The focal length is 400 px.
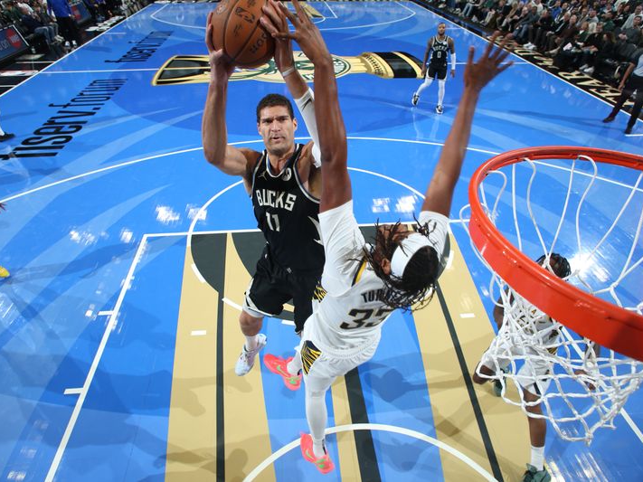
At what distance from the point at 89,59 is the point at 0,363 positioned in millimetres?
11831

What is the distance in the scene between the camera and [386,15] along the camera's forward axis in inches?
730

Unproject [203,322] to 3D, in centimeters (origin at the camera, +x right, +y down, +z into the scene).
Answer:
(-122, 84, 415)

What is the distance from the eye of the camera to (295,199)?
2626 mm

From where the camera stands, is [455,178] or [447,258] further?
[447,258]

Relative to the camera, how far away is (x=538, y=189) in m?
6.44

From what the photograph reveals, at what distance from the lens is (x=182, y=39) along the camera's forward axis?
14.4 m

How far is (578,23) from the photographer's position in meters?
13.2

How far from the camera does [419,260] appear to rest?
1499 mm

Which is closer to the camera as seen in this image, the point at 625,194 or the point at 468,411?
the point at 468,411

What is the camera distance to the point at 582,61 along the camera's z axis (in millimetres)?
12372

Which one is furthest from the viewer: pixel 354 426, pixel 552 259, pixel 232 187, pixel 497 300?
pixel 232 187

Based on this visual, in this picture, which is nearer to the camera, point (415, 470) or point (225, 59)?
point (225, 59)

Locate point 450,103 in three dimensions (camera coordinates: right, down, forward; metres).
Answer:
(3.05, -3.25, 9.58)

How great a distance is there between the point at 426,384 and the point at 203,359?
2063mm

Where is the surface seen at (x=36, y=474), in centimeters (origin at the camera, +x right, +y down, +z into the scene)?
(-212, 174, 297)

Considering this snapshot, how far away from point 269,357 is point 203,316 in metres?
0.98

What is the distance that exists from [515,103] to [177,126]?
306 inches

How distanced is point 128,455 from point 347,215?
109 inches

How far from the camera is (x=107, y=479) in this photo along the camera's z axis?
2.96 m

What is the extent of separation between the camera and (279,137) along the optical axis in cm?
251

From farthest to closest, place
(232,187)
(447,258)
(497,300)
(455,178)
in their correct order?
1. (232,187)
2. (447,258)
3. (497,300)
4. (455,178)

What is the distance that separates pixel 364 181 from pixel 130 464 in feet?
15.9
